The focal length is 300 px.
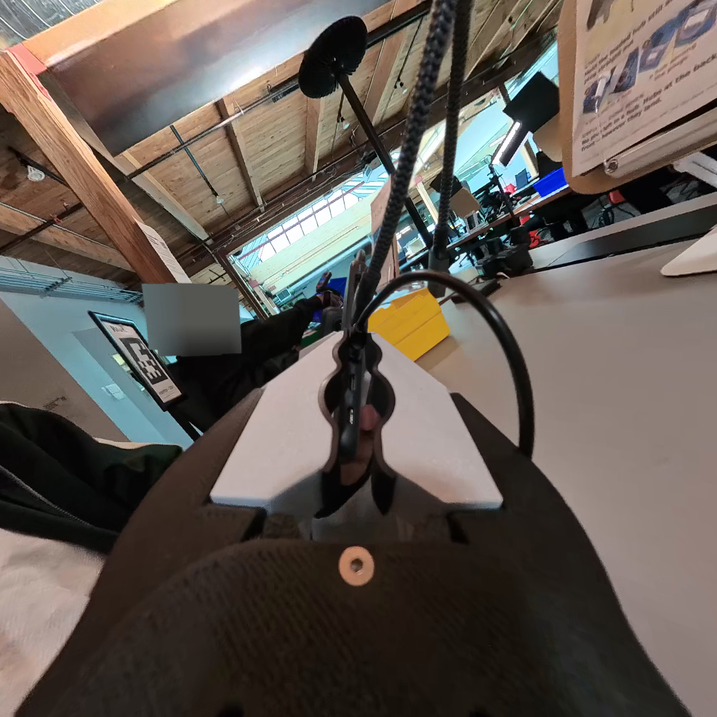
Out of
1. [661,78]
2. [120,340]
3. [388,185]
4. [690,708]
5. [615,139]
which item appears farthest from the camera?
[388,185]

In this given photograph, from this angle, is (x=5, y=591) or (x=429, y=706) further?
(x=5, y=591)

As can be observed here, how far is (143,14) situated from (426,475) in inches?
114.12

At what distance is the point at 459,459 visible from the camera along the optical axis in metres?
0.073

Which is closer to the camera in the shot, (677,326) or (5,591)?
(5,591)

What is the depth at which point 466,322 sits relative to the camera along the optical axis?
0.604m

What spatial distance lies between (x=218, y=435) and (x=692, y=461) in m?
0.243

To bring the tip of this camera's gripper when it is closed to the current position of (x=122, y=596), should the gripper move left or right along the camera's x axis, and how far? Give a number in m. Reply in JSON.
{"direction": "left", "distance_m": 0.039}

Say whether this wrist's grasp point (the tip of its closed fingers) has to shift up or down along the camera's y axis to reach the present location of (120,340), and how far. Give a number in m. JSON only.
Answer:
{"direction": "up", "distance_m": 0.035}

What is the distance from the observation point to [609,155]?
30.8 cm

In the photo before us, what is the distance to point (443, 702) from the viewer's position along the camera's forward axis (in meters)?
0.037

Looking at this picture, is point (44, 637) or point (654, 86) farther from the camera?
point (654, 86)

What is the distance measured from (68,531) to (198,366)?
0.848 m

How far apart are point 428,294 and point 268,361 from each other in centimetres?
73.6

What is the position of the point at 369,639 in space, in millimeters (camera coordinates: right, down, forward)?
(1, 40, 42)

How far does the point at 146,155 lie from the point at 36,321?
2.265 metres

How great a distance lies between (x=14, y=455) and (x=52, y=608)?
0.147m

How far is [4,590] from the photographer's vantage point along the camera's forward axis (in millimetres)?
197

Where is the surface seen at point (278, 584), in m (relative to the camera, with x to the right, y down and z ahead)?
(-0.013, 0.036, 0.048)

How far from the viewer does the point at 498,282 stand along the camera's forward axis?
736mm

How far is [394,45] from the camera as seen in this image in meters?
3.996

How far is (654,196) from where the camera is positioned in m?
1.584

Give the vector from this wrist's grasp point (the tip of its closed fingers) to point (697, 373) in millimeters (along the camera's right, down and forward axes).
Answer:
(240, 25, 60)

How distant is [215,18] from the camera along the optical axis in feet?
6.136

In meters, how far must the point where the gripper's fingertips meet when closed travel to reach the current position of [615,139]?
0.360

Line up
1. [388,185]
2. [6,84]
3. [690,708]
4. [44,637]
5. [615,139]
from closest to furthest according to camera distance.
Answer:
[690,708] < [44,637] < [615,139] < [388,185] < [6,84]

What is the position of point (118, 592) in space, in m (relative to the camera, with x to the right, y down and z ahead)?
(-0.040, 0.039, 0.050)
